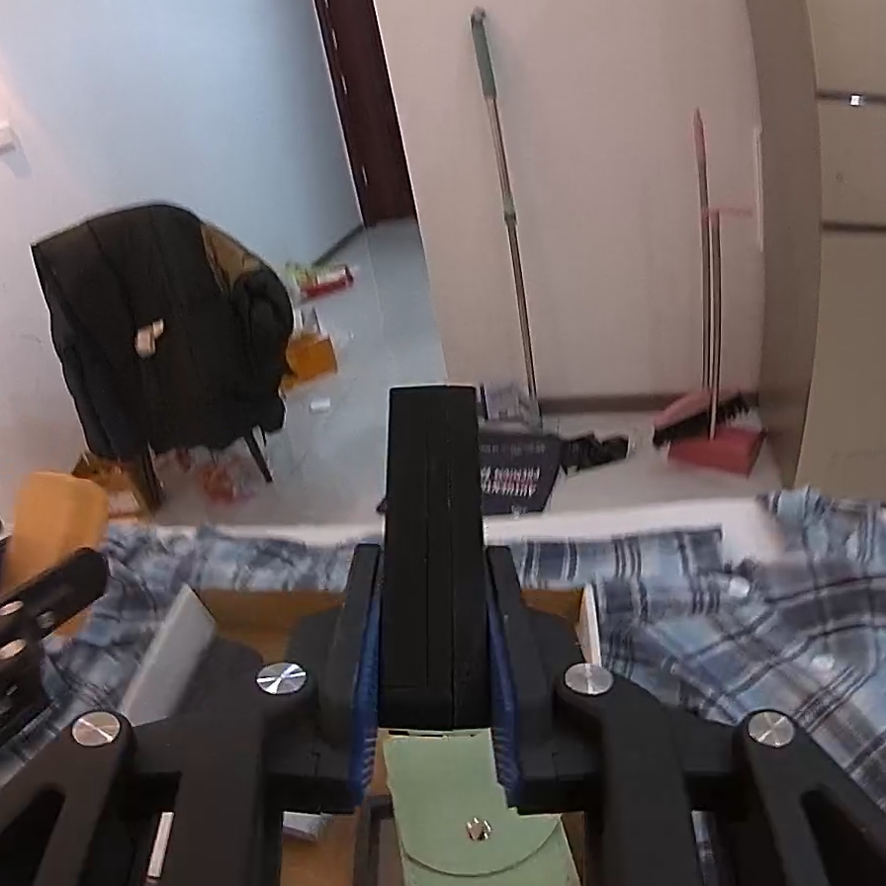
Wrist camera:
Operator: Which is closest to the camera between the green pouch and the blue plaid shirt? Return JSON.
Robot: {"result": "green pouch"}
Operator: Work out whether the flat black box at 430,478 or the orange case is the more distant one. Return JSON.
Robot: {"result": "orange case"}
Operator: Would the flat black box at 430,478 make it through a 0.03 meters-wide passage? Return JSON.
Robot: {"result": true}
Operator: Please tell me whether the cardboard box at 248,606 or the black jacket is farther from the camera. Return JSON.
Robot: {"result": "black jacket"}
